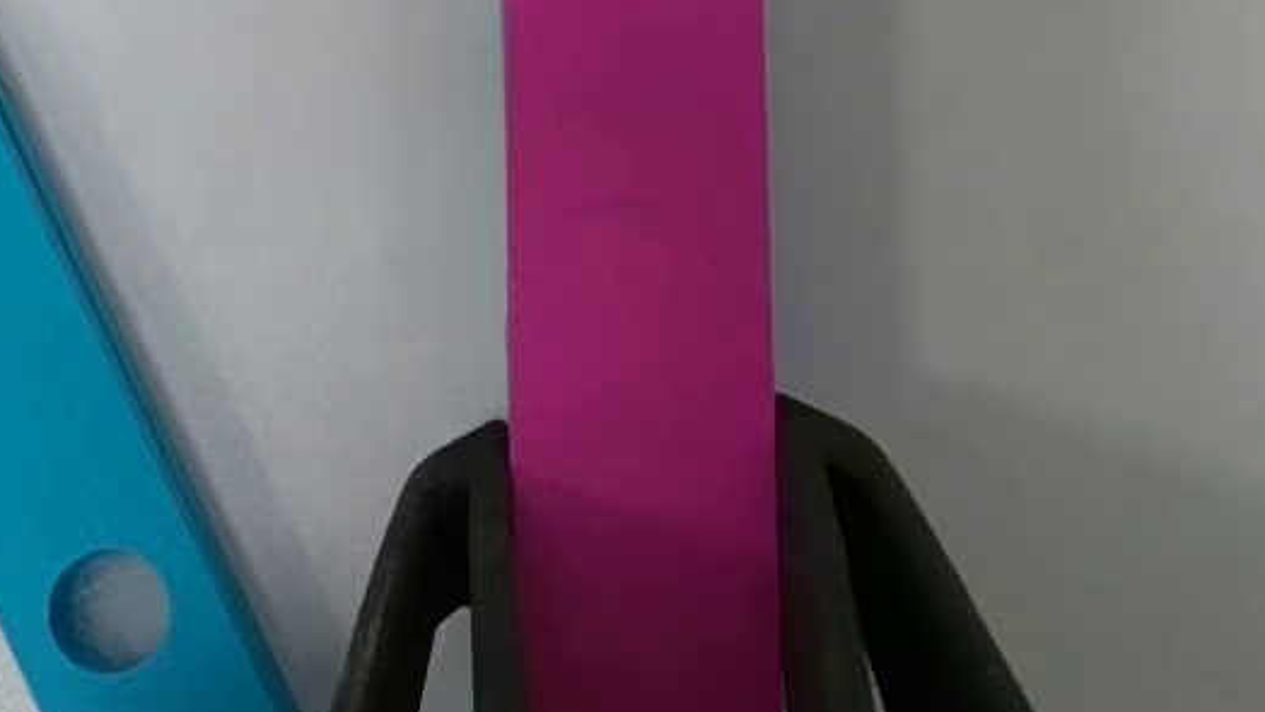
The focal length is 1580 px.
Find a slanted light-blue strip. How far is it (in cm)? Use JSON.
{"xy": [20, 471], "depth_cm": 13.1}
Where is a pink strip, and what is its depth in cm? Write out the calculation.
Location: (633, 129)
Edge pixels: (510, 441), (775, 433)
Span in the image = √((775 − 510)² + (441 − 433)²) = 265 px
True span ≈ 2.0 cm
Distance = focal length × true span ÷ span in the image = 1580 × 2.0 ÷ 265 = 11.9 cm
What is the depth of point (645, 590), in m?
0.12
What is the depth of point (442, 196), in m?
0.14
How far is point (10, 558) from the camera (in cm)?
13.0
